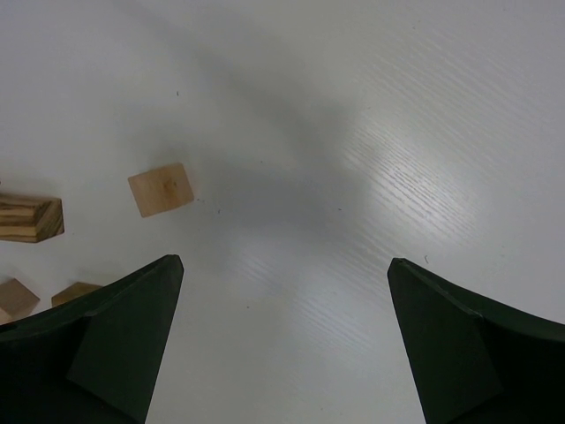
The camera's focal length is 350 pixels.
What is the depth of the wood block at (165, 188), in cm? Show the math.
Actual size ≈ 3.9 cm
Edge pixels: (135, 198), (188, 181)
Apparent size = √((188 − 135)² + (198 − 181)²) = 56 px
Distance = focal length × actual size / apparent size = 350 × 3.9 / 56 = 24.4 cm
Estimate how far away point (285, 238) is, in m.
0.265
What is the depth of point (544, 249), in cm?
24.5
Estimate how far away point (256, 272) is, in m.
0.274
